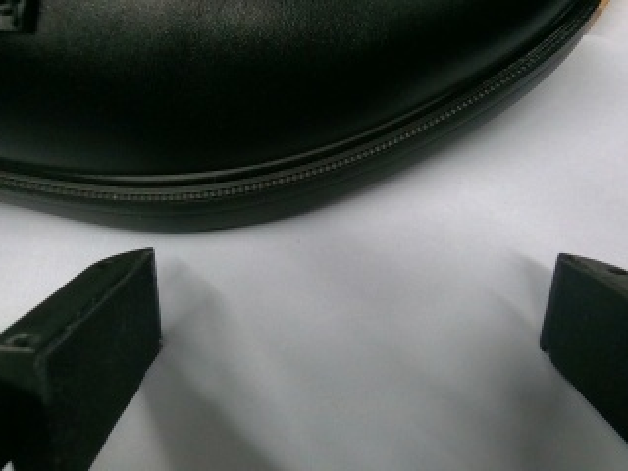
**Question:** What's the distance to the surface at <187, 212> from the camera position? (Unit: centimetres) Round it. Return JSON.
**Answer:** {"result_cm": 10}

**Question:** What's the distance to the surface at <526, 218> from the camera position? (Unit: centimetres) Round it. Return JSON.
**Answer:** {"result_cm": 12}

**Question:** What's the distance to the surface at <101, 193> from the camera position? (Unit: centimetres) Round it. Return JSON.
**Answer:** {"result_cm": 10}

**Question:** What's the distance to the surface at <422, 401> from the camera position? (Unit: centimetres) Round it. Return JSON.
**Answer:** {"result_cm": 10}

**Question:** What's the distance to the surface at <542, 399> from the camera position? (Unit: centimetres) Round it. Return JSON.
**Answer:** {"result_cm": 10}

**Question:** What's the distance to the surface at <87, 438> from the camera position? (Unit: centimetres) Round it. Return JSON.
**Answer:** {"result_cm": 6}

